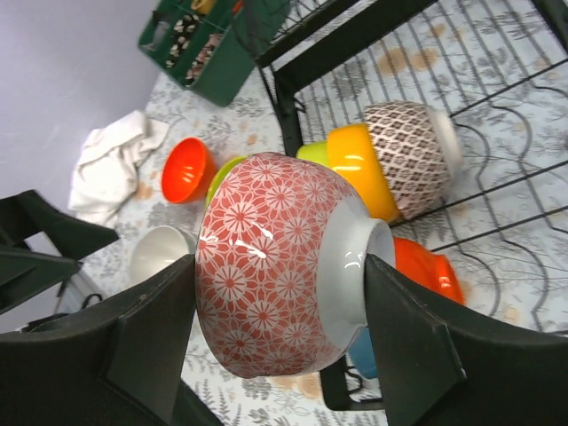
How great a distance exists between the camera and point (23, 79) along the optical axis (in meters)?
0.678

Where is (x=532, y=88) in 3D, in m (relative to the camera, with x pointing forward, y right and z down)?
(0.336, 0.241, -0.125)

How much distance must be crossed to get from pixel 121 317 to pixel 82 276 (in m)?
0.849

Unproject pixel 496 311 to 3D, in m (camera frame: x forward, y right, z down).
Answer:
(0.309, 0.190, 0.084)

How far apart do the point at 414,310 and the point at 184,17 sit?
2.346ft

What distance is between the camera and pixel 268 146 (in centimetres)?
53.7

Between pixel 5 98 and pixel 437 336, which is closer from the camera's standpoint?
pixel 437 336

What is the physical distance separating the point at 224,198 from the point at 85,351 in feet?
0.282

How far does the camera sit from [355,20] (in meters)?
0.413

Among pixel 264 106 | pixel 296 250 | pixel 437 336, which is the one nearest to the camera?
pixel 437 336

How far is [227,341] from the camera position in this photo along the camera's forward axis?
0.138 m

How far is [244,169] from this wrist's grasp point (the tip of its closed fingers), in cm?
4.4

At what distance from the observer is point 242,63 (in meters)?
0.586

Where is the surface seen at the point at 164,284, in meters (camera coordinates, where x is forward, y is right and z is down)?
(0.107, -0.037, 0.021)

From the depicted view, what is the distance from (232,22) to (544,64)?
1.353ft

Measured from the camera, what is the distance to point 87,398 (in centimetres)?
6.6

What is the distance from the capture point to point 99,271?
763mm

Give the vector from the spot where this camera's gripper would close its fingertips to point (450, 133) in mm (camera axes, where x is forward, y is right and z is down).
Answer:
(137, 139, -88)

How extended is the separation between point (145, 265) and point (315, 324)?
440mm

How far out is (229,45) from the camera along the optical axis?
55.1cm

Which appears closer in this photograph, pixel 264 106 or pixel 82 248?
pixel 82 248

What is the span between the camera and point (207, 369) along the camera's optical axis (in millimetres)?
500

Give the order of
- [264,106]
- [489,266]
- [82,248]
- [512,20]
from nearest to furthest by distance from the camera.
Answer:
1. [489,266]
2. [512,20]
3. [82,248]
4. [264,106]

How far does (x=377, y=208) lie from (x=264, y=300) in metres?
0.204

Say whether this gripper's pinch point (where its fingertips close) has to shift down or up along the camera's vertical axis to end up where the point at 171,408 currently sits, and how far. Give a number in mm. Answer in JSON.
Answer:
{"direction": "down", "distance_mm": 44}

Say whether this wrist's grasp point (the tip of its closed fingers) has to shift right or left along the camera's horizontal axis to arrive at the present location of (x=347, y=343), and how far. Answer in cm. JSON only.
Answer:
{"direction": "right", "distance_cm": 2.8}

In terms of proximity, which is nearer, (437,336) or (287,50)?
(437,336)
